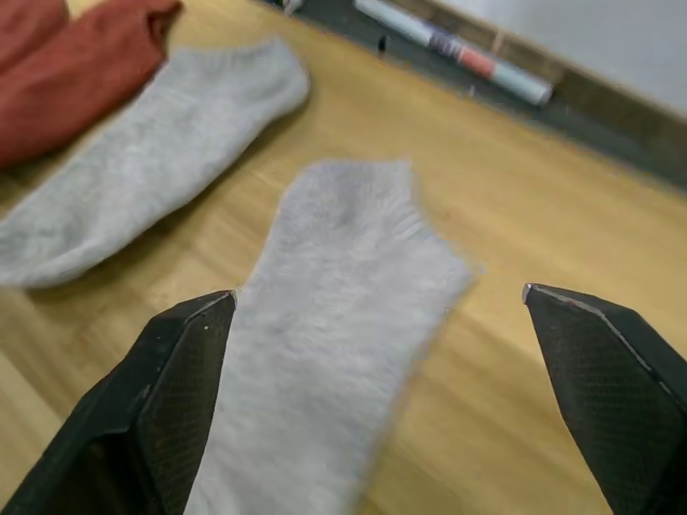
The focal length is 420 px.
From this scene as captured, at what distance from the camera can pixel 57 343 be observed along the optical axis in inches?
7.24

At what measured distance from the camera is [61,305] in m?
0.192

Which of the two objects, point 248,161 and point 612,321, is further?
point 248,161

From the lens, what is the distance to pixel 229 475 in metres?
0.149

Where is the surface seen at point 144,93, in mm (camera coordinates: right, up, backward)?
(-115, 92, -241)

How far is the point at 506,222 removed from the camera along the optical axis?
0.188 meters

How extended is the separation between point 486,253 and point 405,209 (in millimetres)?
40

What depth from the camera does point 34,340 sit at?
186mm

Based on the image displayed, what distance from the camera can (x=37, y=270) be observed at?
196 mm

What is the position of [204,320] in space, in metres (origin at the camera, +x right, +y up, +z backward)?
(-0.028, -0.013, -0.084)

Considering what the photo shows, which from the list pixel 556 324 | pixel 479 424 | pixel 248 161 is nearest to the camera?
pixel 556 324

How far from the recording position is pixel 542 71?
3.217 ft

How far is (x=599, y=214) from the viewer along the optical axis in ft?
0.605

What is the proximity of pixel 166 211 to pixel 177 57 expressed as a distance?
0.110 metres

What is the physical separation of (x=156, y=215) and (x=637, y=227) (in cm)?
21.7

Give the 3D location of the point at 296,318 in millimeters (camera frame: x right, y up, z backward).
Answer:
(-20, -27, -175)

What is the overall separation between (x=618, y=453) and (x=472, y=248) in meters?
0.120

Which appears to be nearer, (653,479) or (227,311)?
(653,479)

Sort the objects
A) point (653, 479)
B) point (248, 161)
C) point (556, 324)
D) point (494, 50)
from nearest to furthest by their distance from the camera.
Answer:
1. point (653, 479)
2. point (556, 324)
3. point (248, 161)
4. point (494, 50)

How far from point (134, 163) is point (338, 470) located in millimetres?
175

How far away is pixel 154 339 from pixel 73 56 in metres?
0.262

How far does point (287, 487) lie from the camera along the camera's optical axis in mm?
146
